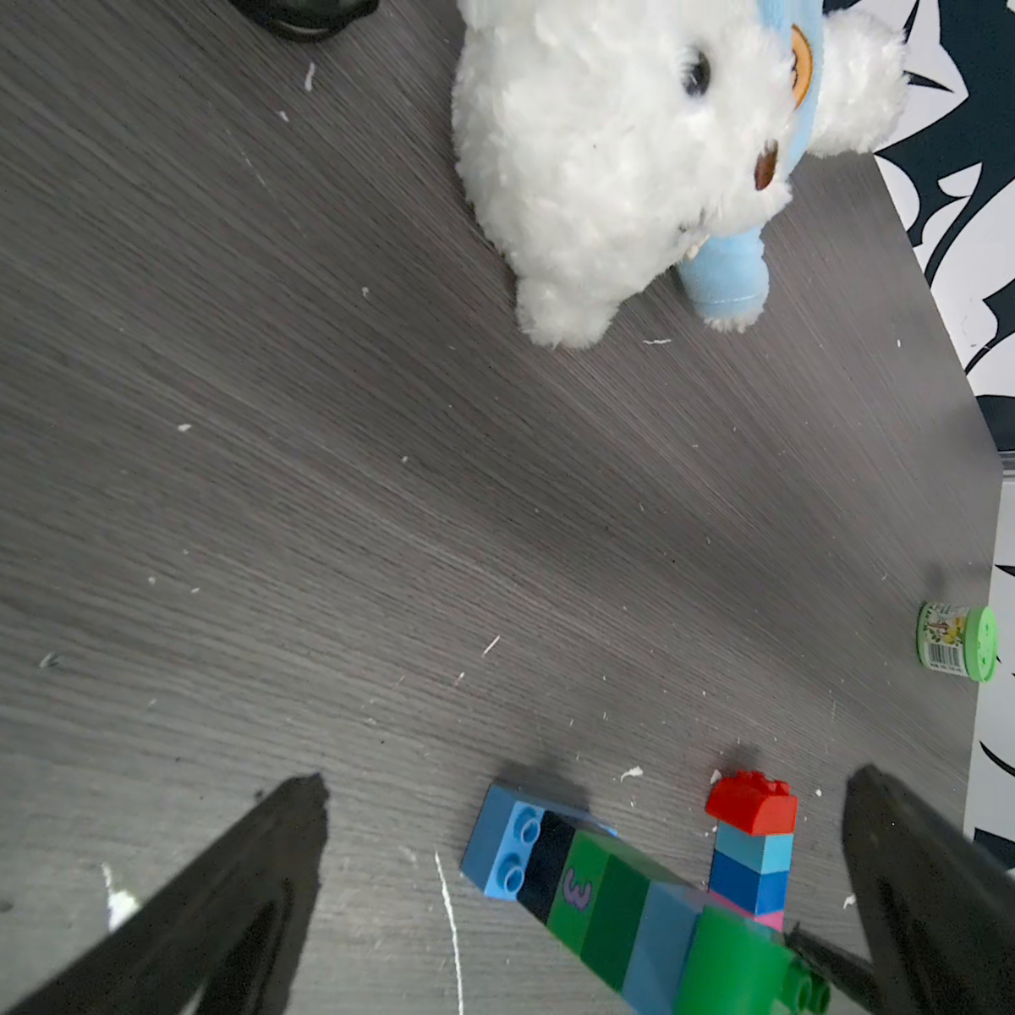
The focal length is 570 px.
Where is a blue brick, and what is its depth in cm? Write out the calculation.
Position in the image: (759, 851)
Edges: (715, 843), (791, 856)
Size in pixels = √((791 - 715)² + (856 - 843)²) = 77 px
Real size ≈ 4.2 cm
Depth = focal length × real size / size in pixels = 570 × 4.2 / 77 = 31.1 cm
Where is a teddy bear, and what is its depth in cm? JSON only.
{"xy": [640, 117], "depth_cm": 17.2}
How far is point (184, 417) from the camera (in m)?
0.17
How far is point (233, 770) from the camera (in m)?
0.17
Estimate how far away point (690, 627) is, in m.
0.32
